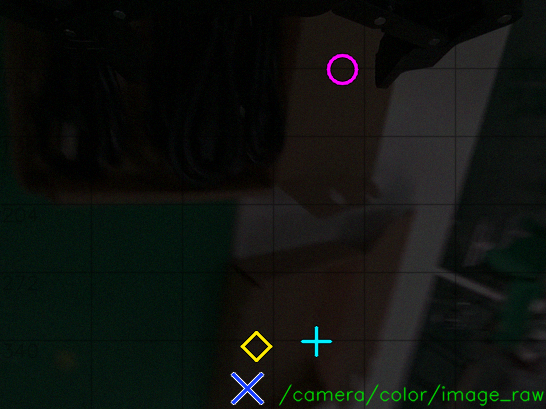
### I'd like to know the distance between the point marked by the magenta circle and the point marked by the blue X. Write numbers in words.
Three hundred eighty-four millimetres.

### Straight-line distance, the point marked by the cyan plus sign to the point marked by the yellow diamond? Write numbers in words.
One hundred eight millimetres.

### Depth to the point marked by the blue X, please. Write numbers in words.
Four hundred twelve millimetres.

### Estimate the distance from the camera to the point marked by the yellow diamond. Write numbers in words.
Three hundred ninety-eight millimetres.

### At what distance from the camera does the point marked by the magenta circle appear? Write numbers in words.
Three hundred twenty-six millimetres.

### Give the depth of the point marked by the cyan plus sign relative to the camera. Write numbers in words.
Four hundred sixty-eight millimetres.

